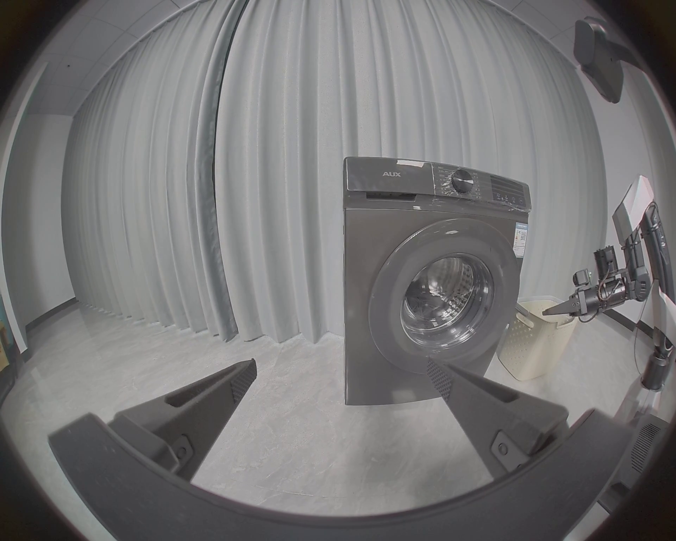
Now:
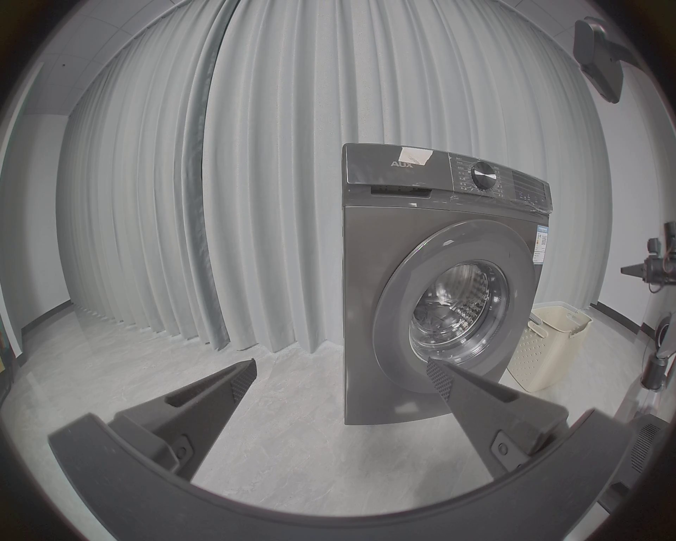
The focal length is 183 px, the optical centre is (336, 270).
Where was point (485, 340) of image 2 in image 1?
[472, 328]
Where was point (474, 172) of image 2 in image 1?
[454, 179]
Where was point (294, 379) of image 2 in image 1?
[298, 366]
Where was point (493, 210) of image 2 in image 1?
[472, 210]
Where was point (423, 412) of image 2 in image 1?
[418, 398]
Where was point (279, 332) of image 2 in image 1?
[284, 323]
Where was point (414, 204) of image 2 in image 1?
[402, 206]
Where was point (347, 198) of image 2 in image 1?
[347, 201]
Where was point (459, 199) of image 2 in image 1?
[441, 201]
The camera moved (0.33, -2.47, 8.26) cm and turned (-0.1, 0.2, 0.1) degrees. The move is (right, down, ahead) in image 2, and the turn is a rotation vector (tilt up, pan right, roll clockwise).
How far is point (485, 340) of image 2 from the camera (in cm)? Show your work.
Match in image 1: (472, 328)
Lens distortion: too large to triangulate
Depth ~ 42.4 cm
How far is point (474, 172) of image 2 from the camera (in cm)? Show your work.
Match in image 1: (454, 179)
Lens distortion: too large to triangulate
Depth ~ 29.1 cm
